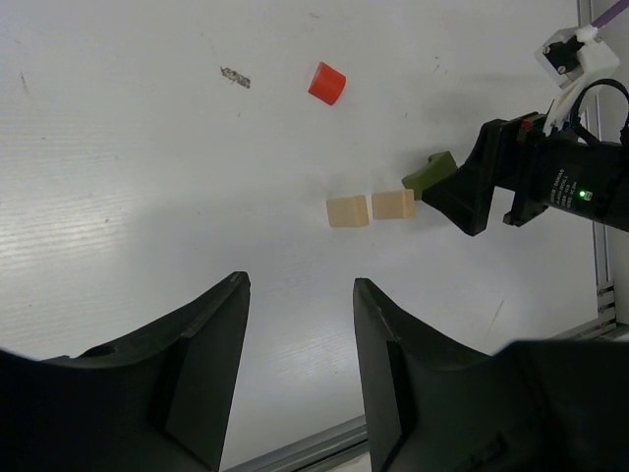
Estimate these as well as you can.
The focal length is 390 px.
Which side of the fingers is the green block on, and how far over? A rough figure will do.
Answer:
right by 0.15 m
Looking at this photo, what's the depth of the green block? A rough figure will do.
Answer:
~0.45 m
